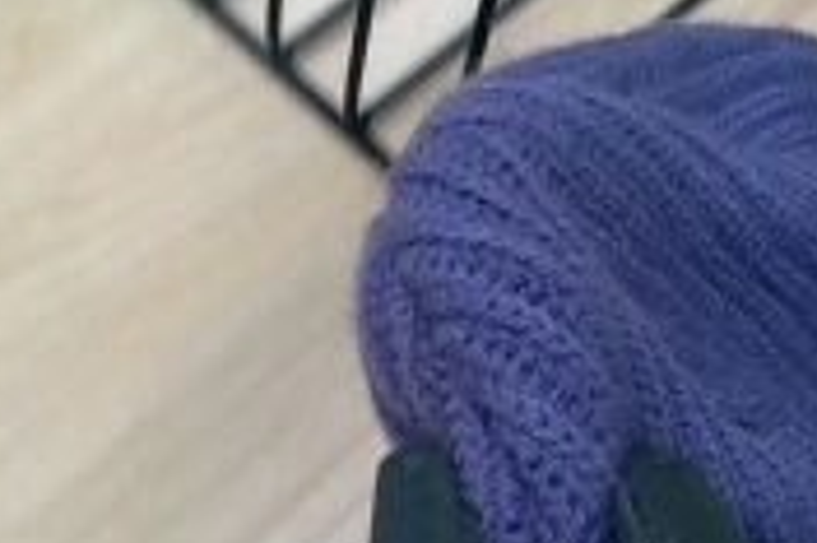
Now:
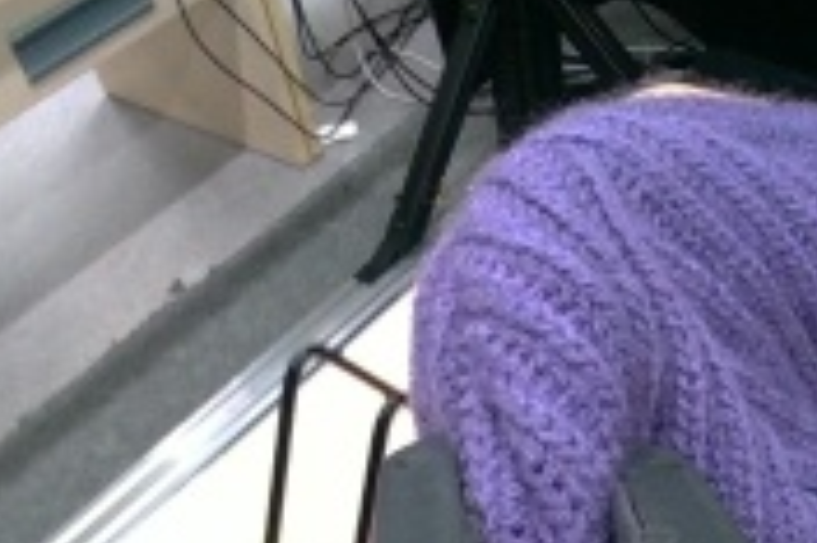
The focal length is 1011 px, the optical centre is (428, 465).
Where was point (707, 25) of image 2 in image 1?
out of view
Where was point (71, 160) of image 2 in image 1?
out of view
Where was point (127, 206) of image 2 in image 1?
out of view
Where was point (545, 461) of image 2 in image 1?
moved
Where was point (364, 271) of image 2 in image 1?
out of view
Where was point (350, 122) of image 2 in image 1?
out of view
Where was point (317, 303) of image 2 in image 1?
out of view
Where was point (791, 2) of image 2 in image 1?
out of view
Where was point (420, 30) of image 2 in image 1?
out of view
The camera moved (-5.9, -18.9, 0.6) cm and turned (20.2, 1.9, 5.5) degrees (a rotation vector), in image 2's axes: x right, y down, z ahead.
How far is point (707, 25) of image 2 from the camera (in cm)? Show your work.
Same point in image 1: out of view, so can't triangulate
Depth ≈ 146.3 cm
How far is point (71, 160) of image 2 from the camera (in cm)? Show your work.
Same point in image 1: out of view, so can't triangulate
Depth ≈ 175.6 cm
